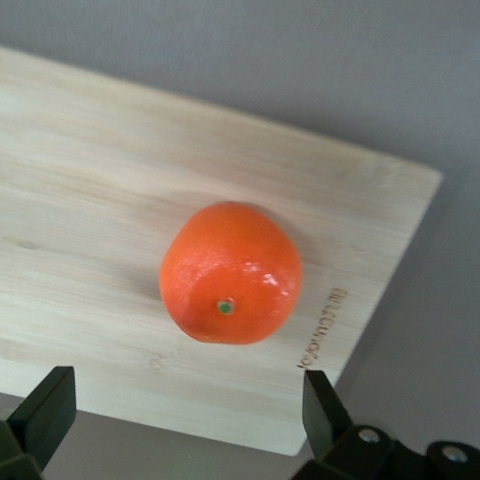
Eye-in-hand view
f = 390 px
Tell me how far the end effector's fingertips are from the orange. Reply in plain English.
About 5.9 centimeters from the orange.
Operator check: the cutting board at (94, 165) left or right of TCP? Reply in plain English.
For the cutting board, it's left.
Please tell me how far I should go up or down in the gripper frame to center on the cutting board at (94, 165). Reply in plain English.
Move 10.1 centimeters up.
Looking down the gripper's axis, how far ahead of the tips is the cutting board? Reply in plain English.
The cutting board: 6.1 centimeters.
